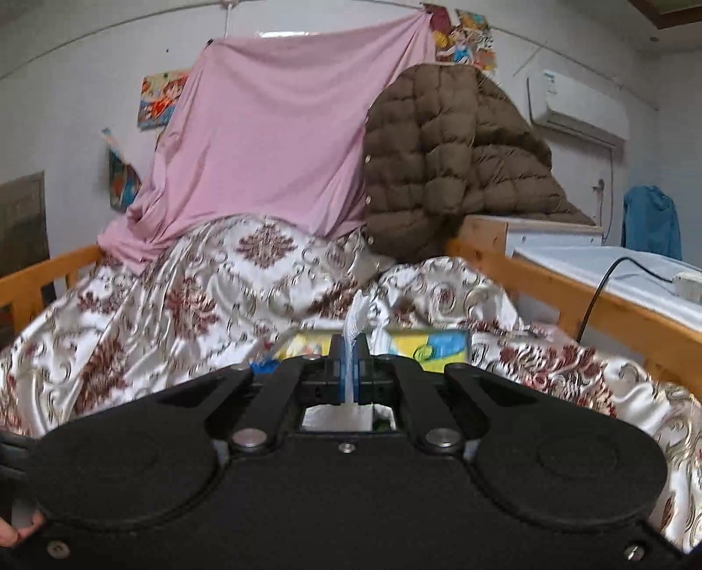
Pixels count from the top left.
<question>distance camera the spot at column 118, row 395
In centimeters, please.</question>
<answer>44.1 cm.</answer>
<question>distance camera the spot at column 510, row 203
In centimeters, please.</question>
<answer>83.2 cm.</answer>
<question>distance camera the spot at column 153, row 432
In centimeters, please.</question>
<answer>5.3 cm.</answer>
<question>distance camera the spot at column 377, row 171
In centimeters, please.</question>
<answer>97.0 cm.</answer>
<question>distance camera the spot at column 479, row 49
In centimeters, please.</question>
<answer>132.0 cm.</answer>
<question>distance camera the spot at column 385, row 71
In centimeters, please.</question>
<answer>119.9 cm.</answer>
